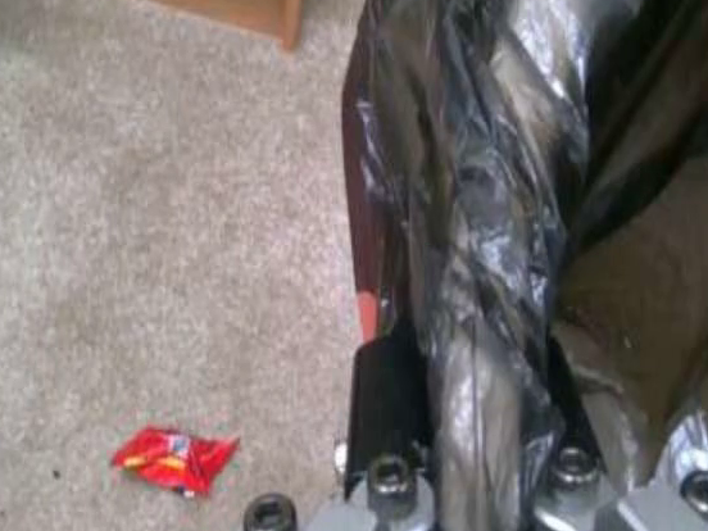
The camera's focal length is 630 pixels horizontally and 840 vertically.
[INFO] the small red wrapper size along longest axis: 7.1 centimeters
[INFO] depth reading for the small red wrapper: 43.3 centimeters
